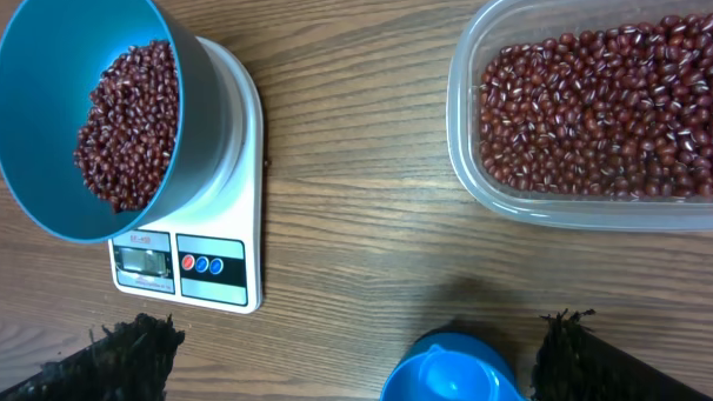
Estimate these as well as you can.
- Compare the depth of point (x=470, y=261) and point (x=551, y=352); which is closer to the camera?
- Point (x=551, y=352) is the nearer one.
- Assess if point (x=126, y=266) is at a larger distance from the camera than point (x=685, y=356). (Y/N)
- Y
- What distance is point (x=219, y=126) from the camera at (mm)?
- 253 mm.
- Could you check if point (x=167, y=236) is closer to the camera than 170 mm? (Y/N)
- N
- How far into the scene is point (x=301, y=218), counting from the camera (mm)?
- 305 mm or so.
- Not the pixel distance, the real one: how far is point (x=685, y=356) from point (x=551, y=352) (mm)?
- About 208 mm, straight-line.
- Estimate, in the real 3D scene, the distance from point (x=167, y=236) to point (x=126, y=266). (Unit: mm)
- Estimated: 61 mm.
